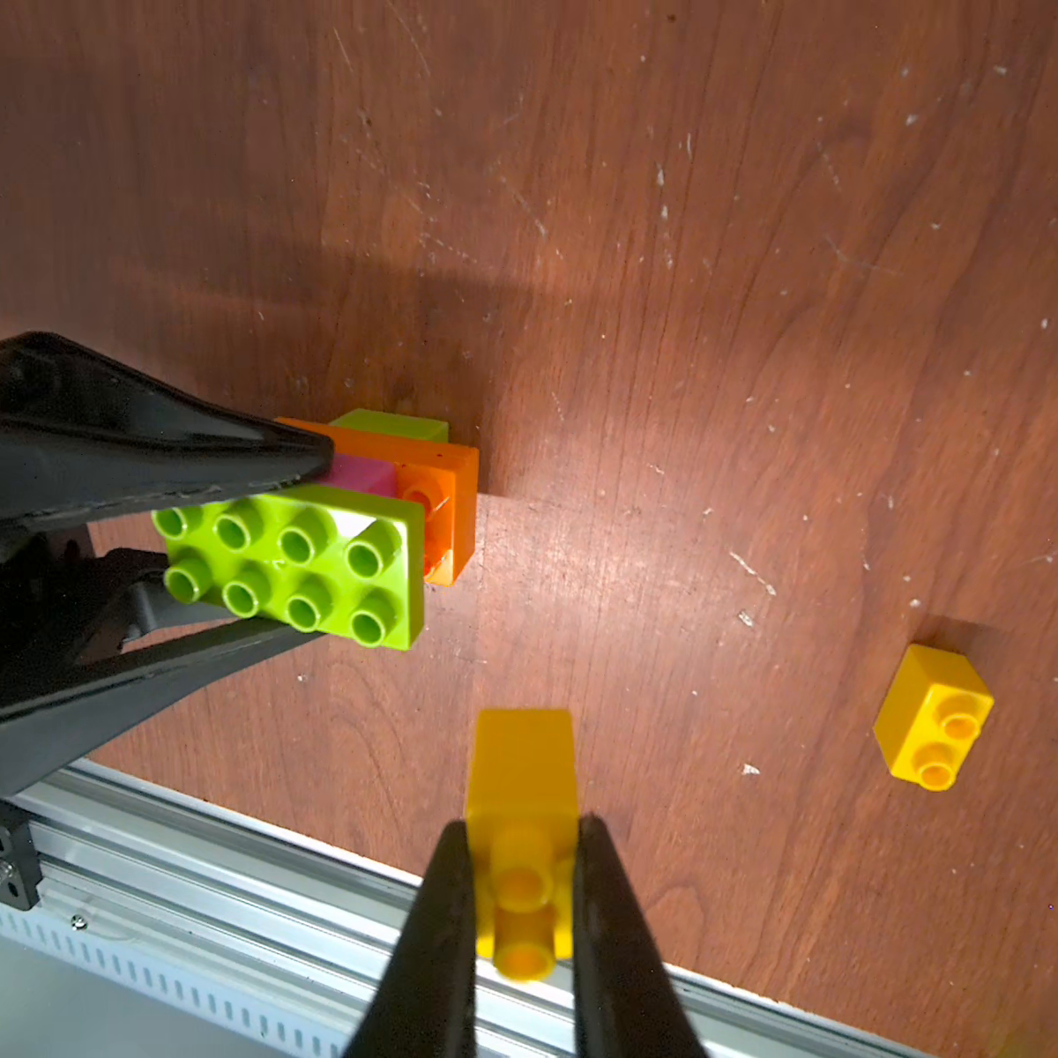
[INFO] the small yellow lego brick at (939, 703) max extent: 3.7 centimeters
